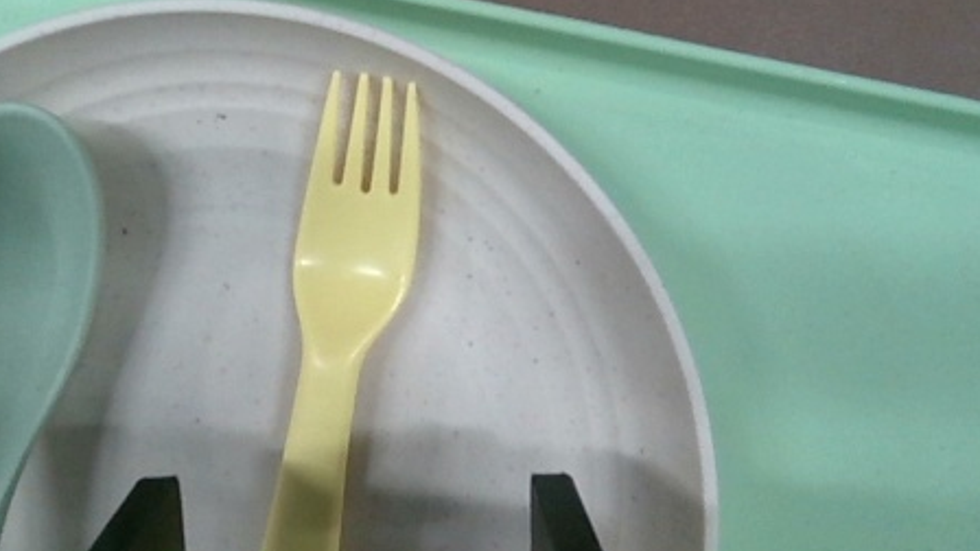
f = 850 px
If I tell the robot to shift its gripper leftward in the camera frame, will that help it reach the spoon at pixel x=16, y=230?
Answer: yes
In a 1x2 grid whose cells are indexed by decreasing x, which cell contains the tray at pixel x=880, y=254, column 1 or column 0?
Answer: column 0
After a quarter turn to the left, which edge would the spoon at pixel x=16, y=230 be closer to, the bottom or top?
Answer: bottom
